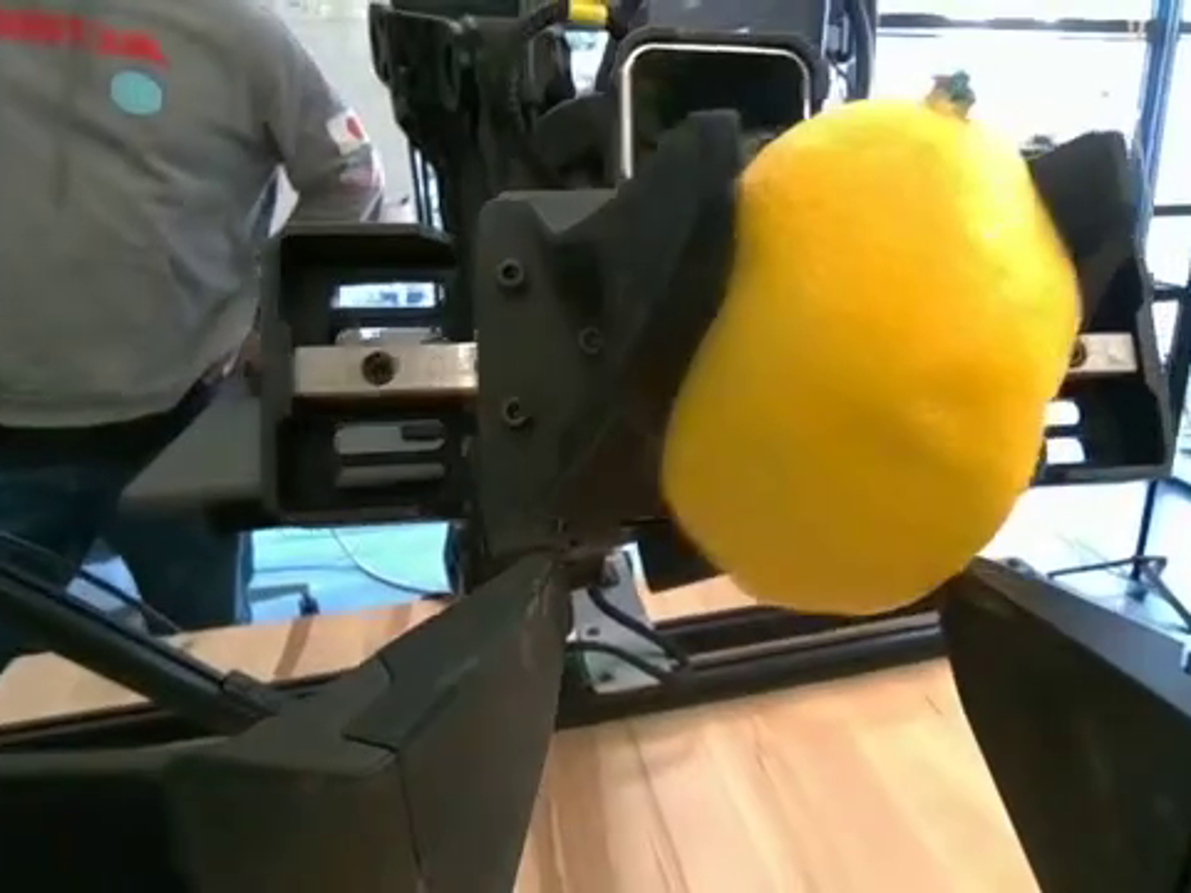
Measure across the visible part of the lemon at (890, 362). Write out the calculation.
Physical size ~ 3.7 cm
Opposite edges: (719, 311), (1045, 409)
Size in pixels = sqrt((1045 - 719)**2 + (409 - 311)**2) = 340 px
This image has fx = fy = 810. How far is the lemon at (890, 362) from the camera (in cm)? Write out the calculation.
Distance from the camera = focal length * physical size / size in pixels = 810 * 3.7 / 340 = 8.8 cm
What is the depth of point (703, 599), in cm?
61.4
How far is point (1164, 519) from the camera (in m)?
2.816
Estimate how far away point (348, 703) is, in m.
0.064
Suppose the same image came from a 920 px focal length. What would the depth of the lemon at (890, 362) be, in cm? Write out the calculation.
Distance from the camera = focal length * physical size / size in pixels = 920 * 3.7 / 340 = 10.0 cm
